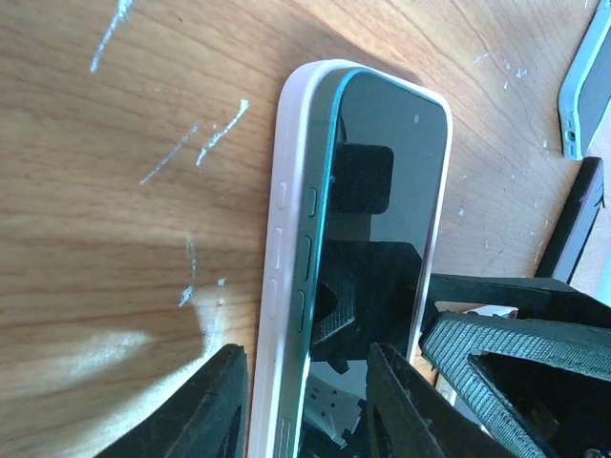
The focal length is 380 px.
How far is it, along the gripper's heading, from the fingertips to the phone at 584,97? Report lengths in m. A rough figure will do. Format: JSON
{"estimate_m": 0.20}

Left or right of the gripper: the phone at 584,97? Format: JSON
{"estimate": "right"}

